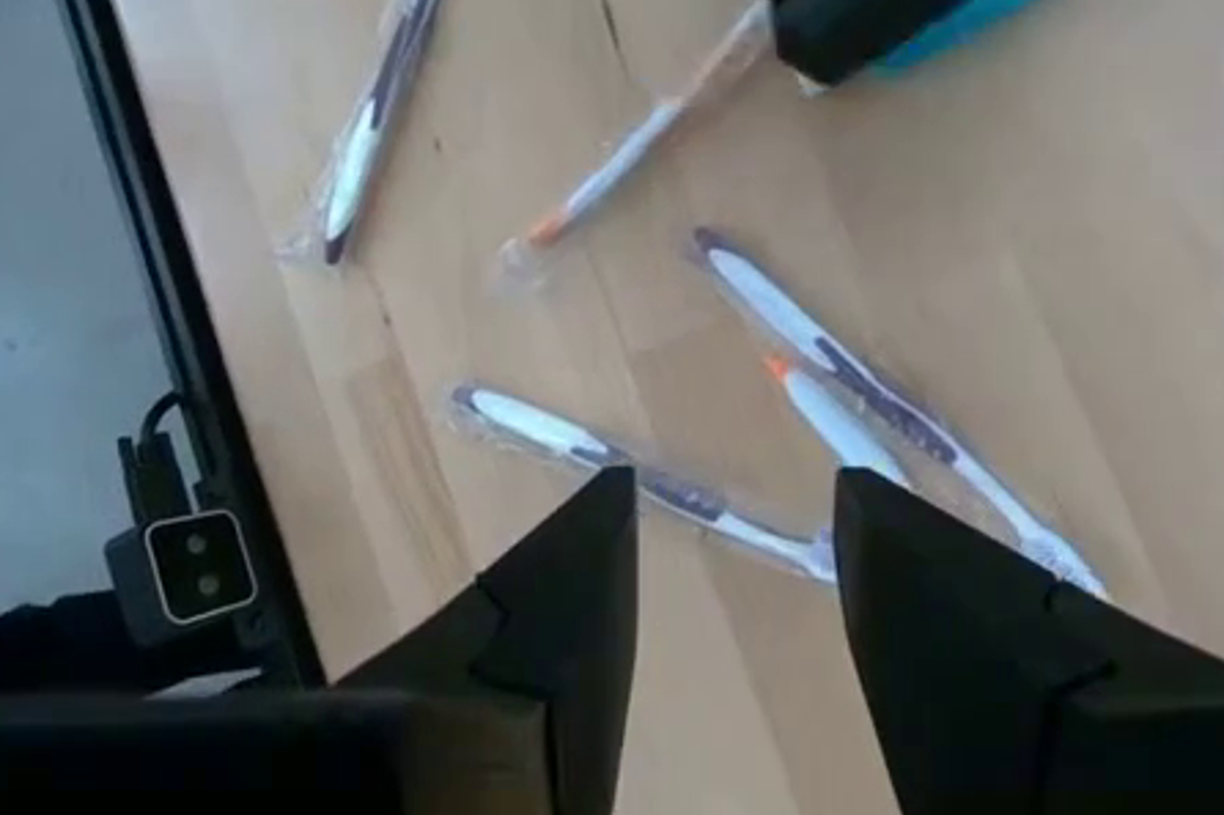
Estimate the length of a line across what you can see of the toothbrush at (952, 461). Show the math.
Physical span ≈ 18.1 cm
Edges: (694, 237), (1104, 594)
Apparent span = √((1104 - 694)² + (594 - 237)²) = 544 px
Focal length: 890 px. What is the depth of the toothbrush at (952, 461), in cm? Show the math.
Distance from the camera = focal length · physical span / apparent span = 890 · 18.1 / 544 = 29.6 cm
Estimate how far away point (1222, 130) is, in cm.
27.1
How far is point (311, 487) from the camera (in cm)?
39.1
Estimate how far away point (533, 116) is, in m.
0.352
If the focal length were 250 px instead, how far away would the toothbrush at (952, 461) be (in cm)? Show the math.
Distance from the camera = focal length · physical span / apparent span = 250 · 18.1 / 544 = 8.3 cm
